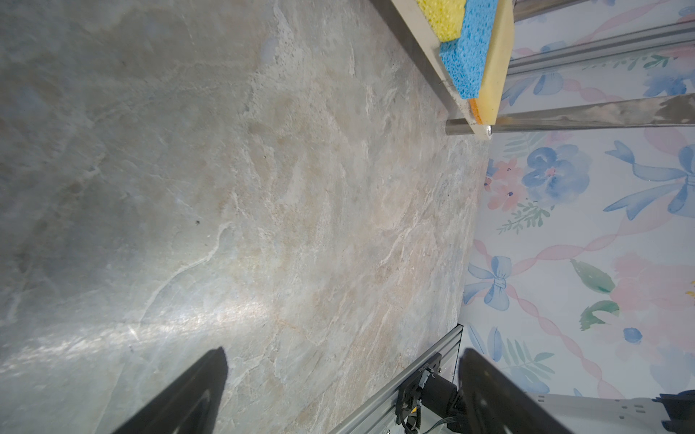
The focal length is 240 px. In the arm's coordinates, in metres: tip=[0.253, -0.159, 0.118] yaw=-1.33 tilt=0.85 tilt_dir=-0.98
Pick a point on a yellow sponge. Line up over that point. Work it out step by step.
Yellow sponge: pixel (442, 26)
Spot straight below the gripper: (221, 278)
Gap right in the picture ≈ 0.154 m
Gap up in the picture ≈ 0.172 m
Picture right, in the arm's axes = (cos(yaw), sin(yaw)) = (cos(-1.33), sin(-1.33)) = (0.238, -0.971)
Picture up, in the arm's axes = (-sin(yaw), cos(yaw)) = (0.971, 0.238)
Move = gap right · picture right + gap up · picture up = 0.154 · (0.238, -0.971) + 0.172 · (0.971, 0.238) = (0.204, -0.109) m
New position = tip + move = (0.253, -0.159) + (0.204, -0.109) = (0.457, -0.268) m
Distance to move = √(0.204² + (-0.109)²) = 0.231 m
Lined up before moving (within 0.02 m)? 0.231 ≥ 0.02, so no
